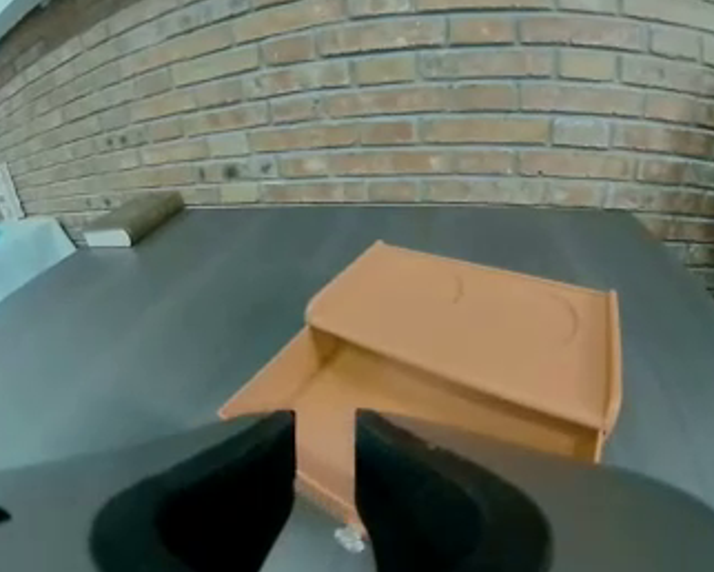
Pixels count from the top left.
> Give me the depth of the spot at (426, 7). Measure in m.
0.452
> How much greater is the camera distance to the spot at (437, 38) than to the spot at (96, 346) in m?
0.109
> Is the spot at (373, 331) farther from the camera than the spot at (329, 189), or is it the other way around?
spot at (329, 189)
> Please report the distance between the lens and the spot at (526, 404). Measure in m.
0.205
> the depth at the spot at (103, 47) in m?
0.578
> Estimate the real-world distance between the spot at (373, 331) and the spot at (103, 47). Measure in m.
0.962
